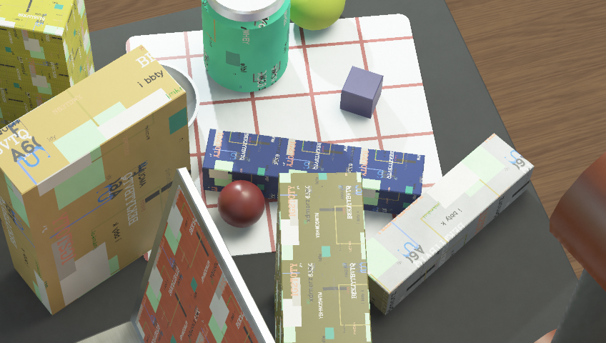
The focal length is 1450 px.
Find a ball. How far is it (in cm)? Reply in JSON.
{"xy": [241, 204], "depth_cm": 128.6}
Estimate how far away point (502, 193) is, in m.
1.301
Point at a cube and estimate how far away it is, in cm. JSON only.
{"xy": [361, 92], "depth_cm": 136.4}
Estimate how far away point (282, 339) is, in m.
1.044
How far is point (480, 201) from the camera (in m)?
1.295
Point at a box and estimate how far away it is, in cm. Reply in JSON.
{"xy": [276, 155], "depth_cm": 131.5}
